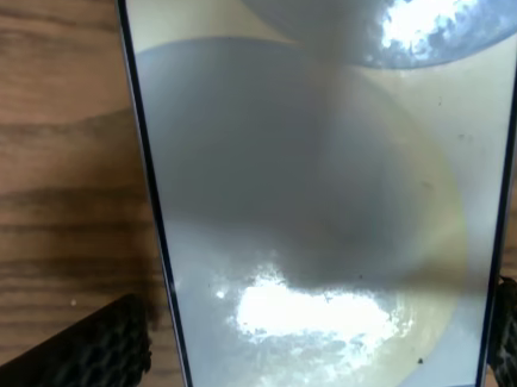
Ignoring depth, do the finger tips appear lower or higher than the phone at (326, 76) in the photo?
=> The finger tips are lower in the photo.
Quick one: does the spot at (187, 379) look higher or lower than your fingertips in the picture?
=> The spot at (187, 379) is lower in the picture.
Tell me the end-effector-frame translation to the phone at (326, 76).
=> About 0.5 cm right, 5.7 cm up and 0.4 cm forward.
